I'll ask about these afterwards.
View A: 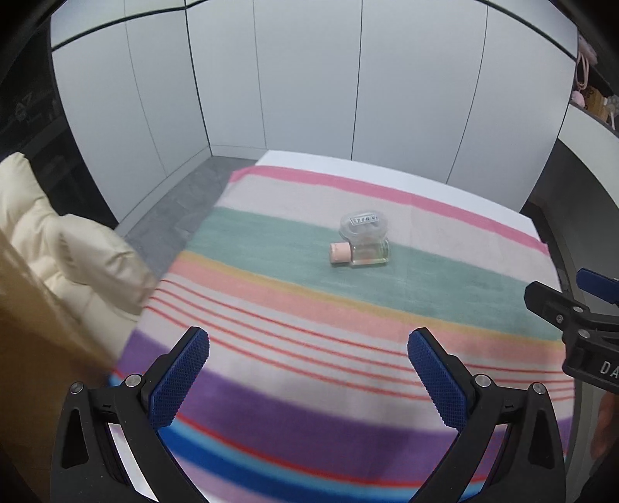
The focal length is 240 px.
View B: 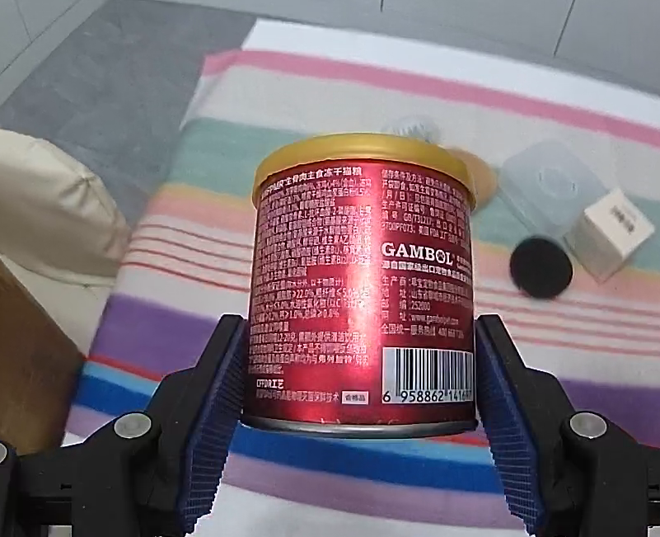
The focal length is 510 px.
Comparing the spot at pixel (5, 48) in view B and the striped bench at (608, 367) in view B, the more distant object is the spot at pixel (5, 48) in view B.
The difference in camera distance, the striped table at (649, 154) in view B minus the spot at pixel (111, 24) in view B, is -32.6 inches.
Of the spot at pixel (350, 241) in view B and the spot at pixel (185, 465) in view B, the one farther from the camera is the spot at pixel (350, 241) in view B.
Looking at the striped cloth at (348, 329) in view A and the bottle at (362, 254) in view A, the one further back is the bottle.
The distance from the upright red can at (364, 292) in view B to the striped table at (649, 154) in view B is 19.7 inches.
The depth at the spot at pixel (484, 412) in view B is 4.0 inches.
